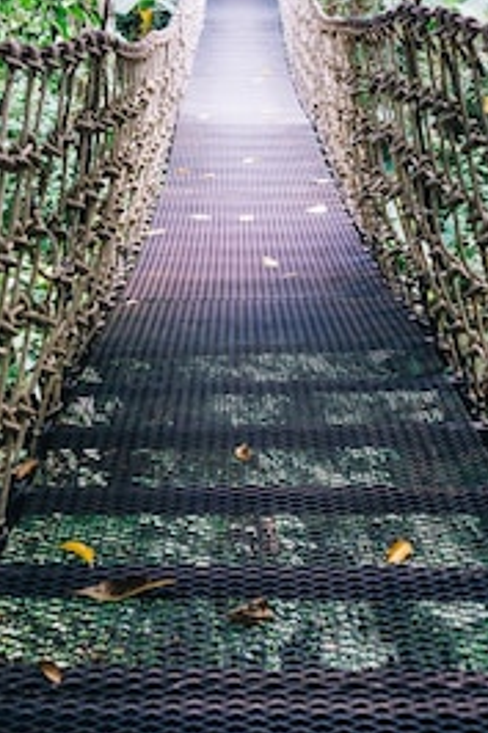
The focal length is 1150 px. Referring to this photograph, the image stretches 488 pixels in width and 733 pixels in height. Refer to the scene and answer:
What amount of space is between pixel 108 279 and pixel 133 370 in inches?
20.5

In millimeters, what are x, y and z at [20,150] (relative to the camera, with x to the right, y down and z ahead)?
(-318, -309, 1620)

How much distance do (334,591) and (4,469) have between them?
510mm

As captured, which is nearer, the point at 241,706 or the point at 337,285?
the point at 241,706

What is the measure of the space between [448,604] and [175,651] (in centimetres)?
36

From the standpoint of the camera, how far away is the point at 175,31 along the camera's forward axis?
5.07 meters

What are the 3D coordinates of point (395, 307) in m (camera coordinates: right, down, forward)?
(0.39, -0.15, 2.94)

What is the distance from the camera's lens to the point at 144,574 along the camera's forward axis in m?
1.58

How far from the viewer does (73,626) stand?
147 cm

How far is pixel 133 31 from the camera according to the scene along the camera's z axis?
1077 cm

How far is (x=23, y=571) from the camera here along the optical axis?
1.59 metres

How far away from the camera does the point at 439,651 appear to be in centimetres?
141

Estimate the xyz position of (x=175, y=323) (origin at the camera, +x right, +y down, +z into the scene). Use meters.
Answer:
(-0.17, -0.11, 2.84)

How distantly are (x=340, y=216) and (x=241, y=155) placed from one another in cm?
148

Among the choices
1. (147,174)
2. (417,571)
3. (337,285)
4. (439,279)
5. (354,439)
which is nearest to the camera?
(417,571)

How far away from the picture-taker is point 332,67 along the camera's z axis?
4824 millimetres

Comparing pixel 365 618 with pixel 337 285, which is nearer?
pixel 365 618

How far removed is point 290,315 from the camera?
2.91m

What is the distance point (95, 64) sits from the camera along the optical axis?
7.88 feet

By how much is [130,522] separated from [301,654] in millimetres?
431

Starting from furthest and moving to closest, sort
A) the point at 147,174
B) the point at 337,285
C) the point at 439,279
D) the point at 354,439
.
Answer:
the point at 147,174 > the point at 337,285 > the point at 439,279 > the point at 354,439

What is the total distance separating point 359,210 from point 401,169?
909mm

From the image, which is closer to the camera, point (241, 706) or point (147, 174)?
point (241, 706)
